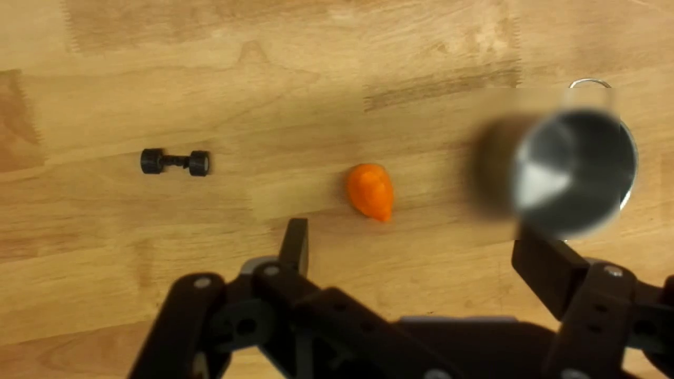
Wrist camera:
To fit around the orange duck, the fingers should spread 0.039 m.
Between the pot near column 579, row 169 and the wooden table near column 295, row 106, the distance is 0.249 m.
